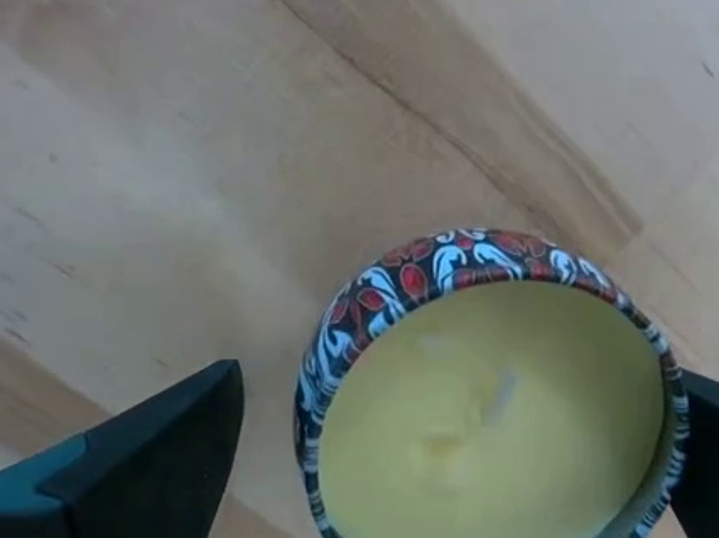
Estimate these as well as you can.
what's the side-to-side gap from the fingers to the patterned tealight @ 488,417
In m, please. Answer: 0.006 meters to the right
